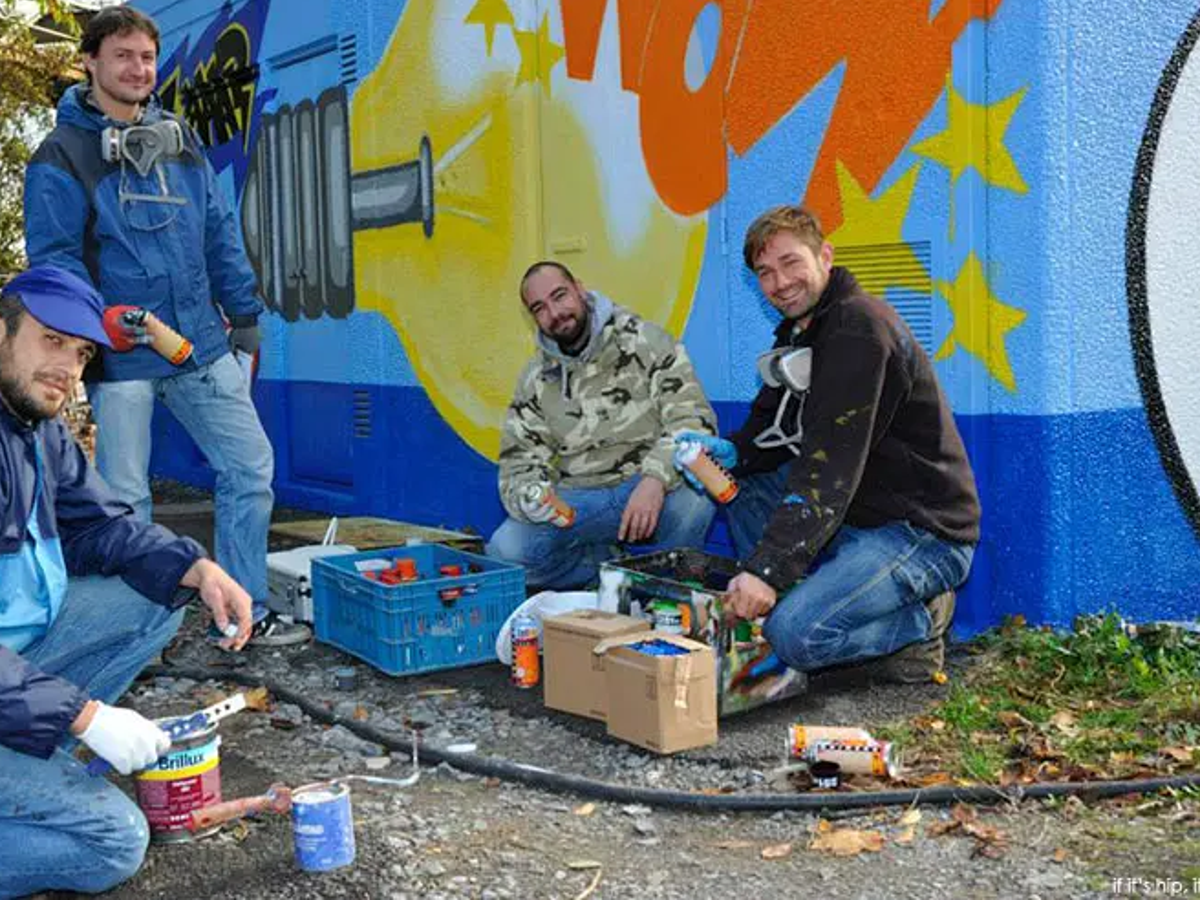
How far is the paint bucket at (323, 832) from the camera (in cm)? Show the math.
Opposite edges: (324, 782), (324, 872)
Physical size ≈ 22.5 cm
Size in pixels = 872 - 782 = 90 px
Focal length ≈ 1320 px
Depth = focal length * physical size / size in pixels = 1320 * 22.5 / 90 = 330.0 cm
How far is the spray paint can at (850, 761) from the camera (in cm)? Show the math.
Opposite edges: (804, 759), (895, 759)
Physical size ≈ 25.8 cm
Size in pixels = 895 - 804 = 91 px
Depth = focal length * physical size / size in pixels = 1320 * 25.8 / 91 = 374.2 cm
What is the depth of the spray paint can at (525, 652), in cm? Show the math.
Opposite edges: (526, 616), (526, 688)
Physical size ≈ 26.4 cm
Size in pixels = 688 - 616 = 72 px
Depth = focal length * physical size / size in pixels = 1320 * 26.4 / 72 = 484.0 cm
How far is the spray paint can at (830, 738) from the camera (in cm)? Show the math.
Opposite edges: (786, 739), (875, 739)
Physical size ≈ 25.7 cm
Size in pixels = 875 - 786 = 89 px
Depth = focal length * physical size / size in pixels = 1320 * 25.7 / 89 = 381.2 cm
